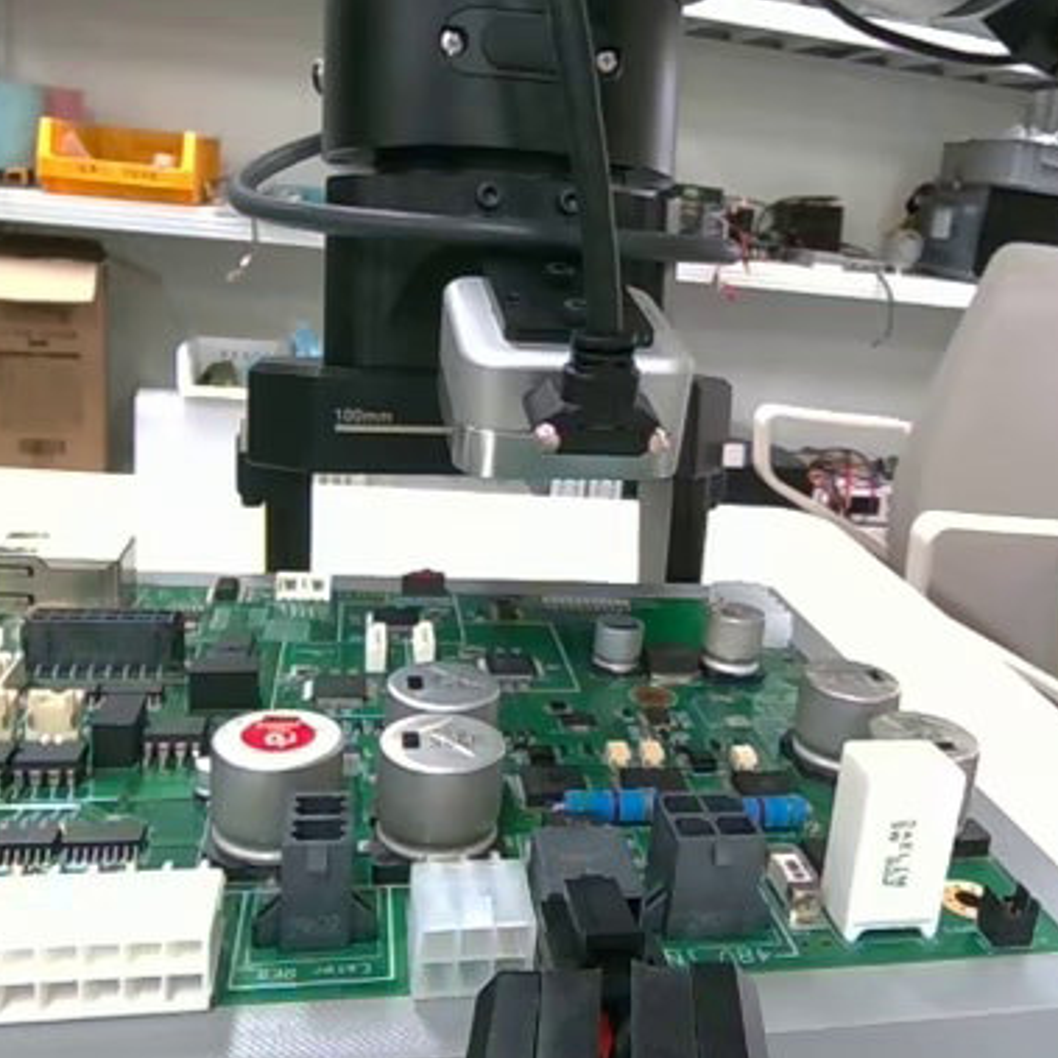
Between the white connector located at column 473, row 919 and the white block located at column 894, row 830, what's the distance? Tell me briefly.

About 60 mm, straight-line.

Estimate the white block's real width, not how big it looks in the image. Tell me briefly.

Maybe 17 mm.

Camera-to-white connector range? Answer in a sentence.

That's 139 mm.

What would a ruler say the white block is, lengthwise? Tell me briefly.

Approximately 29 mm.

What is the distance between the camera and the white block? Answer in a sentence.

I'd say 156 mm.

